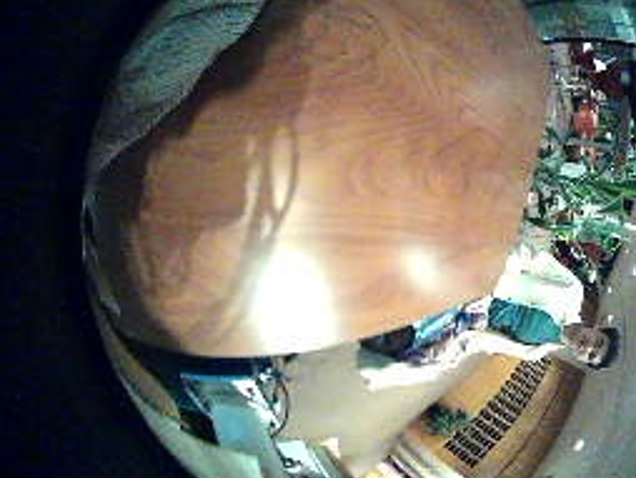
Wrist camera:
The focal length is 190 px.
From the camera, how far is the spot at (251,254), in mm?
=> approximately 142mm
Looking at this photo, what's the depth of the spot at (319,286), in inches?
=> approximately 6.4in
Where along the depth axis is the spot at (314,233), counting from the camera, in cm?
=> approximately 14.6cm
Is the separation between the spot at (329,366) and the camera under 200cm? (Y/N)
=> Y
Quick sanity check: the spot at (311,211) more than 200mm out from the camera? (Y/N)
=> N
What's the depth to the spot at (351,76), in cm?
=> approximately 10.6cm
